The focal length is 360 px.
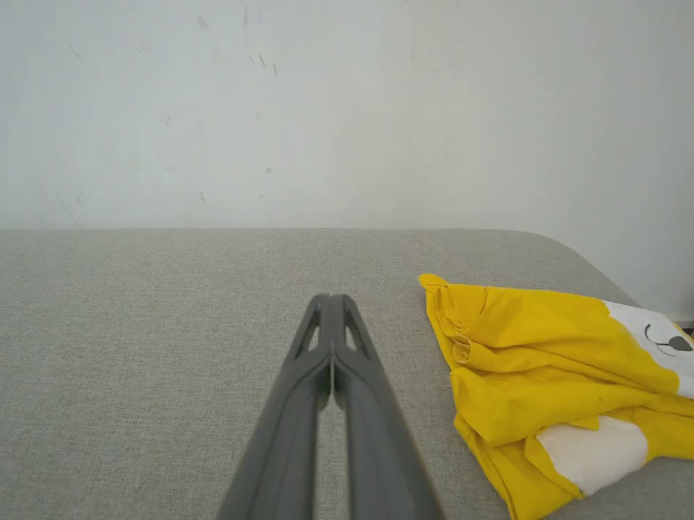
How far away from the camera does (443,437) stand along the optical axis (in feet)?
0.749

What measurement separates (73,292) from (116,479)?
21.4cm

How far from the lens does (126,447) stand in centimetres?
21.2

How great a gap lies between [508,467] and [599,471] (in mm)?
50

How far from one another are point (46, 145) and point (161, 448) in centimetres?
62.3

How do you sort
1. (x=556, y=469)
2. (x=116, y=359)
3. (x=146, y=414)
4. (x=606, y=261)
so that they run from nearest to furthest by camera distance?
(x=556, y=469), (x=146, y=414), (x=116, y=359), (x=606, y=261)

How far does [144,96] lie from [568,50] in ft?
2.100

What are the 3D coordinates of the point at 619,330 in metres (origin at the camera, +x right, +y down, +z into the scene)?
(0.194, 0.050, 0.257)

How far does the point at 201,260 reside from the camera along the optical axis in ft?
1.301

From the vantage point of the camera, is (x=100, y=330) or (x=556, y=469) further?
(x=100, y=330)

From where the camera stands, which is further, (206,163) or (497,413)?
(206,163)

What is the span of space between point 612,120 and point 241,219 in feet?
2.104

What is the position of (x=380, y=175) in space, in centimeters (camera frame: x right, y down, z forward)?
(5.7, -14.5, 61.1)

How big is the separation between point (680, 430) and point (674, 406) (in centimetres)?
1.6

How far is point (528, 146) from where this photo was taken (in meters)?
0.588

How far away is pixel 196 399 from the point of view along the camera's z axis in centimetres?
23.9

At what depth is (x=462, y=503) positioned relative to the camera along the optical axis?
0.650 ft

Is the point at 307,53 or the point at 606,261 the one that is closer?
the point at 307,53

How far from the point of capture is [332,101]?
549 mm

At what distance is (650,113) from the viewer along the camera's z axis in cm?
56.1

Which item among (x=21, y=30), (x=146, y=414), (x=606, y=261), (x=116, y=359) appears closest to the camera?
(x=146, y=414)

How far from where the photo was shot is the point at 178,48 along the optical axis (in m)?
0.505

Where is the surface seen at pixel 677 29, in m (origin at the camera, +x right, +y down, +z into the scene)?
(0.477, -0.334, 0.499)
